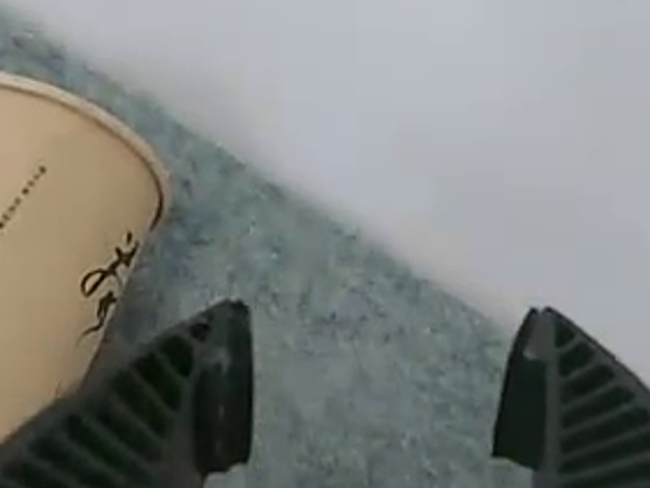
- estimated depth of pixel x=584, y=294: 0.348 m
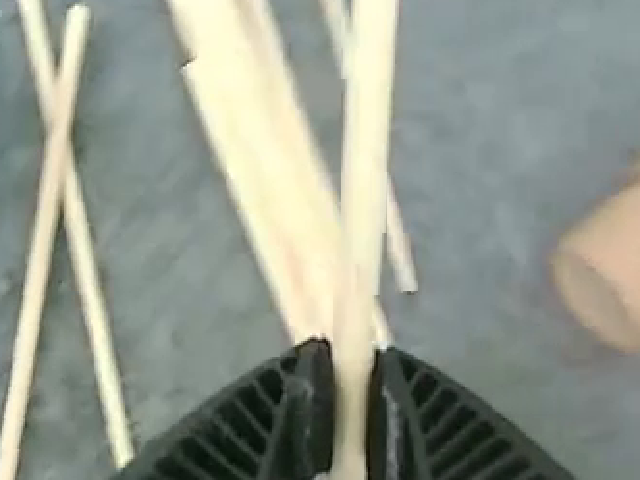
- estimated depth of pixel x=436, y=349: 0.333 m
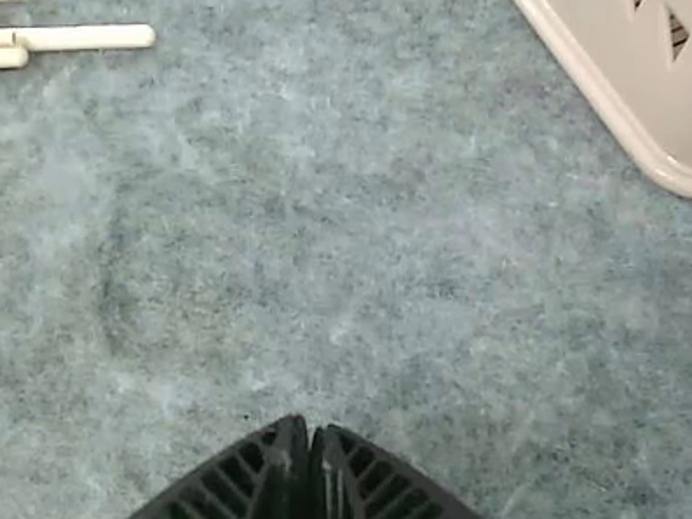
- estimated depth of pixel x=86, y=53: 0.211 m
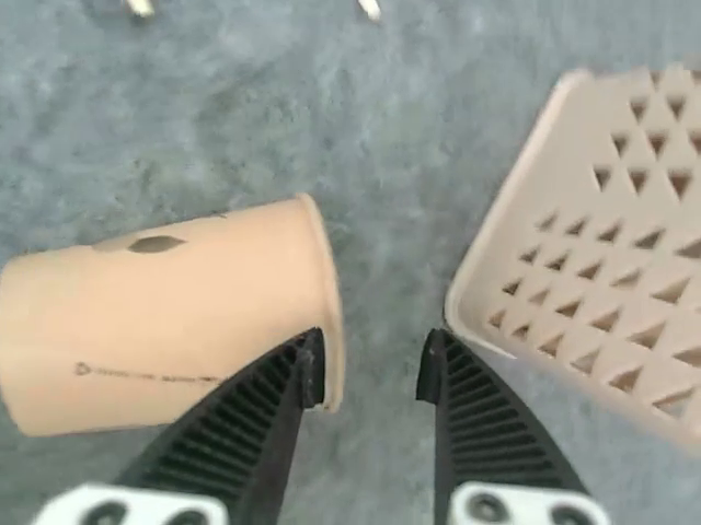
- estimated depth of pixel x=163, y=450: 0.084 m
